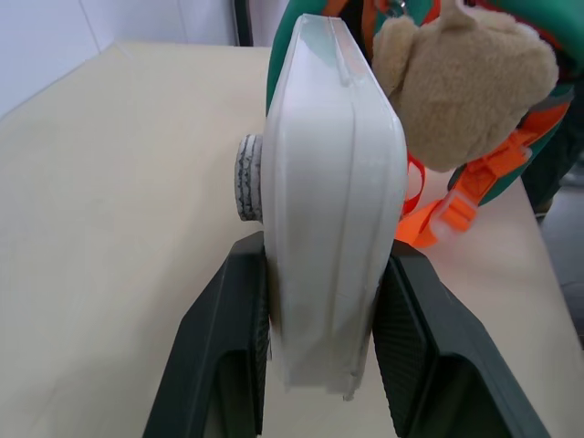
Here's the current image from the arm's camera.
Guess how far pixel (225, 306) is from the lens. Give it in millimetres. 61 millimetres
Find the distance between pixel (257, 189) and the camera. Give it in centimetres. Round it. 8 centimetres
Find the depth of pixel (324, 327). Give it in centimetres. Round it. 8 centimetres
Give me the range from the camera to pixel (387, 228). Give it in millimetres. 64 millimetres
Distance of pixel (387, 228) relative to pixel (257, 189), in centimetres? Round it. 3 centimetres
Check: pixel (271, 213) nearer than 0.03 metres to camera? nope
